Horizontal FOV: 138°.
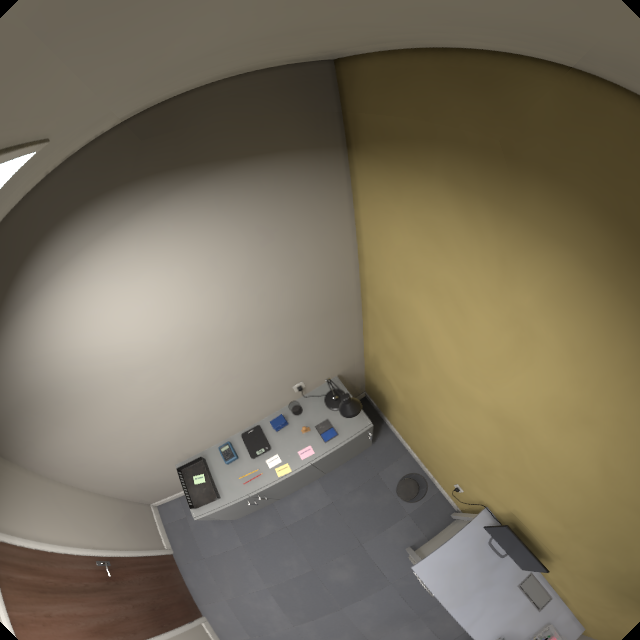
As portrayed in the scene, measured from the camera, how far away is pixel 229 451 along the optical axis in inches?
65.61

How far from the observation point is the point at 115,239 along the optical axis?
65.7 cm

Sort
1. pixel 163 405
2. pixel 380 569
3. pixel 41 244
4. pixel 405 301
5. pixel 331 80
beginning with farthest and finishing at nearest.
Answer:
pixel 380 569 > pixel 163 405 > pixel 405 301 > pixel 331 80 > pixel 41 244

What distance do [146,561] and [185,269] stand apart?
8.845ft

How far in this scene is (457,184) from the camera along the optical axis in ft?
1.873

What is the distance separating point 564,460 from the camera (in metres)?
0.544

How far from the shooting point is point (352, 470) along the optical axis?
219.5 cm

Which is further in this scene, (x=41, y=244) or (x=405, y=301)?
(x=405, y=301)

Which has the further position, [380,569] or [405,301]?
[380,569]

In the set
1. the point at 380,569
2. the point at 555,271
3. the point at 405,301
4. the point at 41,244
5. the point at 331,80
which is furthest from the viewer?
the point at 380,569

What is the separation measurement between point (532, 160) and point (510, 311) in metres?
0.418

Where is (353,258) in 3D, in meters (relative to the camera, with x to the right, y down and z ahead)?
(0.169, -0.310, 1.305)

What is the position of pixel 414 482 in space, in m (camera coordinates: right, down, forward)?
(0.866, 1.488, 2.008)

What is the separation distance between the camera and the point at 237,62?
0.340m

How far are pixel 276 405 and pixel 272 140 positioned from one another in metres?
1.667

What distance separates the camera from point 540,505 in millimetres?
701

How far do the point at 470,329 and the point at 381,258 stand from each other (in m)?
0.500

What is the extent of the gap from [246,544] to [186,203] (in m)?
2.749

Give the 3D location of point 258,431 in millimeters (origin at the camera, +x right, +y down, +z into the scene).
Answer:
(-445, 807, 1770)

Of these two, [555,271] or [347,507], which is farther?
[347,507]

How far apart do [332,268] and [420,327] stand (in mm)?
503

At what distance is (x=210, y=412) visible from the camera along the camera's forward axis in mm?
1502

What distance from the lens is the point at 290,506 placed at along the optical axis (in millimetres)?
2044
